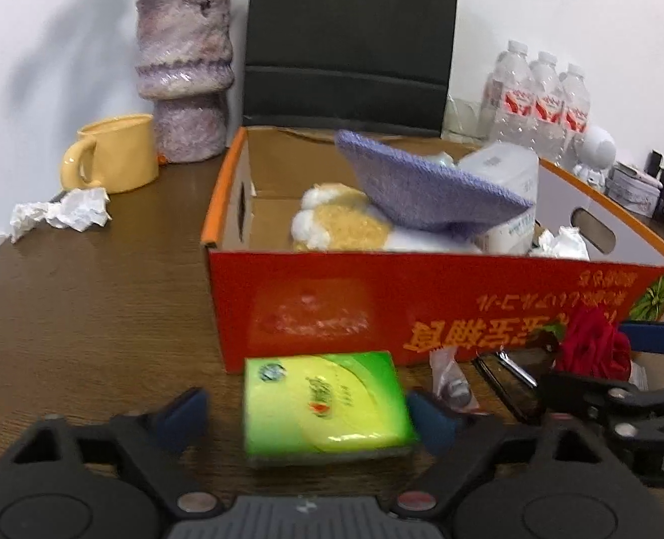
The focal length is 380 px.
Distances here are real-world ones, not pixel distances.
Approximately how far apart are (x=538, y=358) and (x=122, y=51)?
659 mm

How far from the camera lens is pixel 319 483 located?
13.0cm

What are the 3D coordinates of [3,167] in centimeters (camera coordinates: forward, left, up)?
(51.3, 64.5, 22.4)

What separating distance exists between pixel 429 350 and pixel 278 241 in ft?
0.51

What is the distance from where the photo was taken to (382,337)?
16.9 centimetres

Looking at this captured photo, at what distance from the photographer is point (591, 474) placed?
55 mm

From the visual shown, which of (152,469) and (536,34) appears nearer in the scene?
(152,469)

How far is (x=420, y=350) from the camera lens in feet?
0.59

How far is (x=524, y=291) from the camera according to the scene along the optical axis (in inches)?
6.50

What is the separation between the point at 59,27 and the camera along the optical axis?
1.329ft

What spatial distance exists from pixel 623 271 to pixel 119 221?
1.297 ft

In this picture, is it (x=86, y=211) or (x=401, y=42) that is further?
(x=401, y=42)

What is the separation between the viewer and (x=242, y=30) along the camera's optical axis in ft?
1.47

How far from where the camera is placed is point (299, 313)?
0.505ft

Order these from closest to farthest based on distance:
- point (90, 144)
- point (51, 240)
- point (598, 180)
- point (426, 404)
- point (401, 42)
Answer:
point (426, 404) → point (51, 240) → point (90, 144) → point (401, 42) → point (598, 180)

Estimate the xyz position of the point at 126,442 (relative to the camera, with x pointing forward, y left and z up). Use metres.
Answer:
(0.071, 0.048, -0.040)

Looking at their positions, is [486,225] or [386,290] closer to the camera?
[386,290]

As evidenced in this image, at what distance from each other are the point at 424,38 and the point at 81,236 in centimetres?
43.7

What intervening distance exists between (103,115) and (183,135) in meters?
0.21

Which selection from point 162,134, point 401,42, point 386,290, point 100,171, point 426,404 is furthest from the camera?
point 162,134

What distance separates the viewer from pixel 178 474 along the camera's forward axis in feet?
0.20

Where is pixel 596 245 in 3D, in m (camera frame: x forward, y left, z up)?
(0.293, -0.253, 0.028)

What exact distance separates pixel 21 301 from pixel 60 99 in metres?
0.49
